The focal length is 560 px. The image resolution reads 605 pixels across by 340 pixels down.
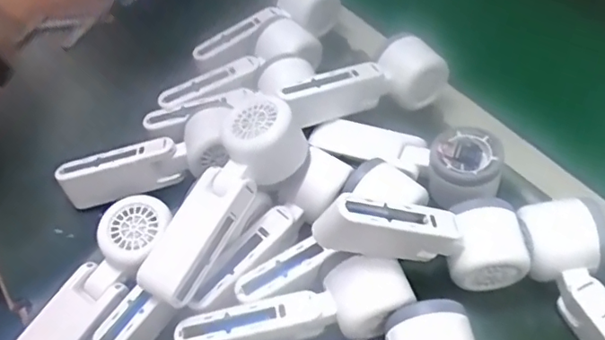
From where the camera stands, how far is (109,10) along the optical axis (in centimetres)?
65.2

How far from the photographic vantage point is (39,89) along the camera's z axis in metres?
0.56

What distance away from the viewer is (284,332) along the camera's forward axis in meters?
0.39

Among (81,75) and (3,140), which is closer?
(3,140)

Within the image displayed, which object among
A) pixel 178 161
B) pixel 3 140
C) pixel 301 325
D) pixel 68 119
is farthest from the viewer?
pixel 68 119

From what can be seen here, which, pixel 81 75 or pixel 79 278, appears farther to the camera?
pixel 81 75

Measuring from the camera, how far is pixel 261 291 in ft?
1.31

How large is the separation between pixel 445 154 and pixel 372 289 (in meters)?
0.13

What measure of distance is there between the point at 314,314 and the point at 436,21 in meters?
0.56

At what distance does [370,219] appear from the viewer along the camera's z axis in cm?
35.8

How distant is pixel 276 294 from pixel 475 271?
145 mm

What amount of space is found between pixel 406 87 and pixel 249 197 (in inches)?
7.23

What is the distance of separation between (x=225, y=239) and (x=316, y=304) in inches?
3.13

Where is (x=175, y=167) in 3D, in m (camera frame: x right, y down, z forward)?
(-0.109, -0.002, 0.476)

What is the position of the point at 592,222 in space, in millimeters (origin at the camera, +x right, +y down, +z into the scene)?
(207, 38, 395)

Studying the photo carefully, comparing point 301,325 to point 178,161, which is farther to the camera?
point 178,161

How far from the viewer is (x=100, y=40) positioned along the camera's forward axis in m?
0.65

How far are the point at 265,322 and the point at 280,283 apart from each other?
34mm

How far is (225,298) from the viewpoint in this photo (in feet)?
1.32

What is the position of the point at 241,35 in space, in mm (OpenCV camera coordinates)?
(-61, -136, 563)

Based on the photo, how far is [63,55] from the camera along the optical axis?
23.32 inches

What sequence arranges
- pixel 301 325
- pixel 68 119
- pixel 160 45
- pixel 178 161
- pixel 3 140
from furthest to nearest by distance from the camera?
pixel 160 45
pixel 68 119
pixel 3 140
pixel 178 161
pixel 301 325

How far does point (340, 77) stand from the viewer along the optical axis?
1.601ft
